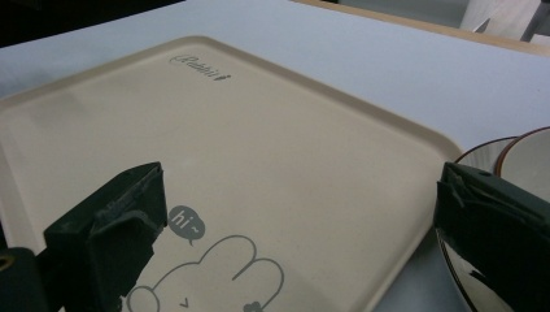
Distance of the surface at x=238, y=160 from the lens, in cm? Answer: 22.3 cm
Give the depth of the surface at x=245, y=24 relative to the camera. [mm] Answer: 458 mm
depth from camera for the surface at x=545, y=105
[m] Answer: 0.261 m
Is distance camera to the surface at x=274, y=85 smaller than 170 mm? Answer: No
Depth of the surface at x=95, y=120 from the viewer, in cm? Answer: 27.3 cm
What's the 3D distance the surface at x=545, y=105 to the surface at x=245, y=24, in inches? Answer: 15.6 in
